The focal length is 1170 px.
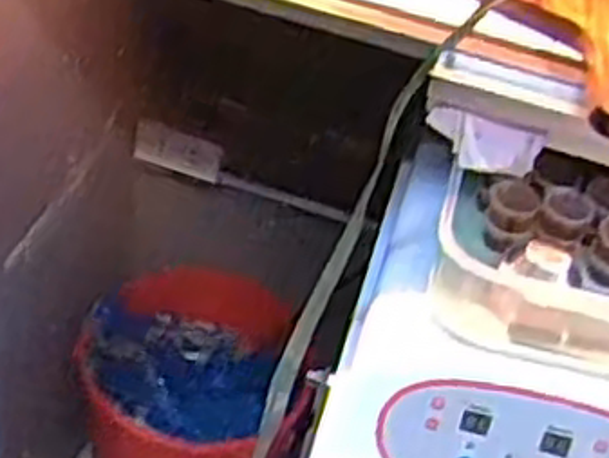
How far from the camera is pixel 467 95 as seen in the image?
93.1cm

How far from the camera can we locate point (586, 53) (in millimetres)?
925

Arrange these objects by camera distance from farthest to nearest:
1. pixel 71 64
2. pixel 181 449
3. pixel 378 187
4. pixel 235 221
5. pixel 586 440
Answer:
1. pixel 235 221
2. pixel 181 449
3. pixel 71 64
4. pixel 378 187
5. pixel 586 440

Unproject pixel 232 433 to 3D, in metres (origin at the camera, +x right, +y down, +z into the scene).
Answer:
(-0.098, 0.278, 1.581)

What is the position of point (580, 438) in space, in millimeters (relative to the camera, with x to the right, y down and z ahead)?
(213, 162, 901)

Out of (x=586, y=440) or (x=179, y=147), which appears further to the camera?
(x=179, y=147)

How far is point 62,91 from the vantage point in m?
1.339

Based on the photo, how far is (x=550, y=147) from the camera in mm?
943

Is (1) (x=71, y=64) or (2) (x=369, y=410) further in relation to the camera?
(1) (x=71, y=64)

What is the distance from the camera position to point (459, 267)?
2.989 ft

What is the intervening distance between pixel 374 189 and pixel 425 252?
8.2 centimetres

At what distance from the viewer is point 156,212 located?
5.354 feet

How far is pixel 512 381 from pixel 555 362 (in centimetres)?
4.1

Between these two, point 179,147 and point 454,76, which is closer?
point 454,76

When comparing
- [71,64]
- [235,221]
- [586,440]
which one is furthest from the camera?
[235,221]

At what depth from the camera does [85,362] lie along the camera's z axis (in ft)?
5.071

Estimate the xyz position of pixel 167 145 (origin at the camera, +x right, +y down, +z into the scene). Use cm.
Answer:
(-17.7, -10.7, 150.7)

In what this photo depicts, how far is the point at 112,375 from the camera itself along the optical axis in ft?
5.082

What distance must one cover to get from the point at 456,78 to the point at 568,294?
19.0 centimetres

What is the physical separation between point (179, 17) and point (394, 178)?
0.856 feet

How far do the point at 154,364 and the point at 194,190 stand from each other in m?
0.244

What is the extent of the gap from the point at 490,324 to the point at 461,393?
0.067 m

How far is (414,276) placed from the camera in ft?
3.547
